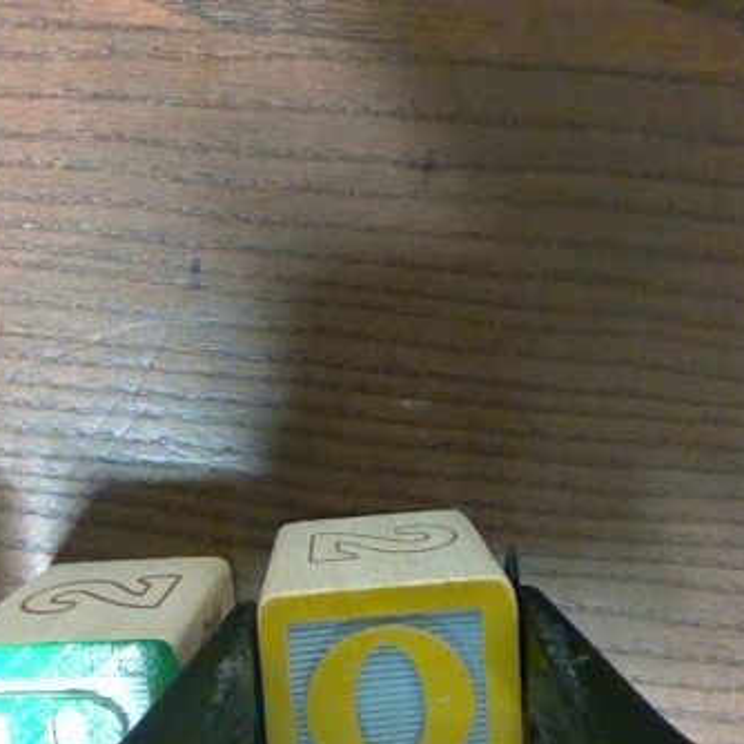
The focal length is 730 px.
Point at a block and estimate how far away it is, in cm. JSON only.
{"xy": [386, 600], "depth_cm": 8.3}
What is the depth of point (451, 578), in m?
0.084
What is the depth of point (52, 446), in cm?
11.3
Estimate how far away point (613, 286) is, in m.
0.108
